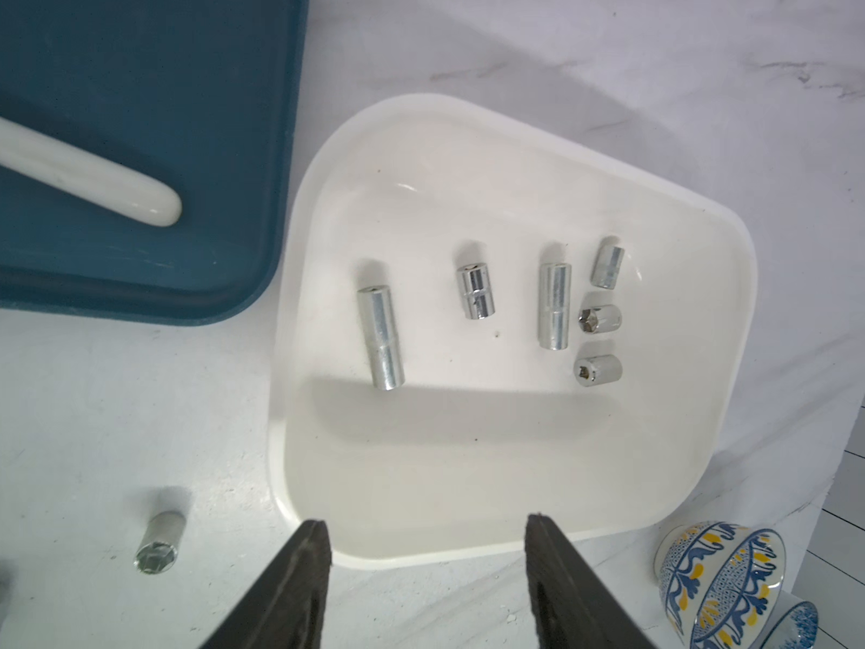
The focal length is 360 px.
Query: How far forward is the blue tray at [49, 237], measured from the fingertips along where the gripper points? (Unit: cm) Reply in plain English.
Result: The gripper's remaining advance to be level with the blue tray at [49, 237] is 7.2 cm.
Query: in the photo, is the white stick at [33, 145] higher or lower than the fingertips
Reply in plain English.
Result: In the photo, the white stick at [33, 145] appears higher than the fingertips.
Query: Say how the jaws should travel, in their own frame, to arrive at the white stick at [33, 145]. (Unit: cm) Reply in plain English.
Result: Measured from the fingertips in the gripper's frame, the white stick at [33, 145] lies 12.4 cm to the left, 8.3 cm up and 6.8 cm forward.
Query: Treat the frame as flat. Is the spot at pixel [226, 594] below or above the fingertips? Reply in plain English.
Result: In the frame, the spot at pixel [226, 594] is below the fingertips.
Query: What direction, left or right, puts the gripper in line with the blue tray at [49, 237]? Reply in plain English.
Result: Relative to the end effector, the blue tray at [49, 237] falls on the left.
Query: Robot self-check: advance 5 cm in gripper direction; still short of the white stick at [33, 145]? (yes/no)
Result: Yes
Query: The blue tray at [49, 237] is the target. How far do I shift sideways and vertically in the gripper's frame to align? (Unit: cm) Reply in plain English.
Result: In the gripper's frame, pointing the fingers straight at the blue tray at [49, 237] calls for a shift of 13.5 cm to the left and 5.4 cm up.
